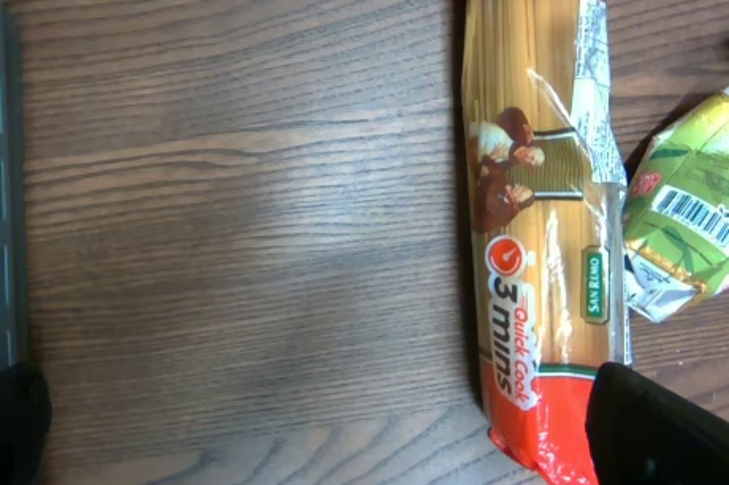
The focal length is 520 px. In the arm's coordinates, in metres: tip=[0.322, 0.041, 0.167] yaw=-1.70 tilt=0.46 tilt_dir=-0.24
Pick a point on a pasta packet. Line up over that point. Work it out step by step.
Pasta packet: pixel (545, 162)
Where the gripper would land: (289, 275)
Offset right in the picture ≈ 0.110 m
Offset up in the picture ≈ 0.056 m
Picture right, in the arm's axes = (cos(yaw), sin(yaw)) = (cos(-1.70), sin(-1.70)) = (-0.129, -0.992)
Picture up, in the arm's axes = (-sin(yaw), cos(yaw)) = (0.992, -0.129)
Move = offset right × picture right + offset up × picture up = 0.110 × (-0.129, -0.992) + 0.056 × (0.992, -0.129) = (0.041, -0.116) m
Goal = tip + move = (0.322, 0.041) + (0.041, -0.116) = (0.363, -0.075) m
Length of the move = √(0.041² + (-0.116)²) = 0.123 m
Lined up before the move (within 0.02 m)? 0.123 ≥ 0.02, so no
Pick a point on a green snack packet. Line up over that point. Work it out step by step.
Green snack packet: pixel (721, 197)
Where the gripper would land: (289, 275)
Offset right in the picture ≈ 0.200 m
Offset up in the picture ≈ 0.042 m
Picture right, in the arm's axes = (cos(yaw), sin(yaw)) = (cos(-1.70), sin(-1.70)) = (-0.129, -0.992)
Picture up, in the arm's axes = (-sin(yaw), cos(yaw)) = (0.992, -0.129)
Move = offset right × picture right + offset up × picture up = 0.200 × (-0.129, -0.992) + 0.042 × (0.992, -0.129) = (0.016, -0.204) m
Goal = tip + move = (0.322, 0.041) + (0.016, -0.204) = (0.338, -0.163) m
Length of the move = √(0.016² + (-0.204)²) = 0.205 m
Lined up before the move (within 0.02 m)? 0.205 ≥ 0.02, so no
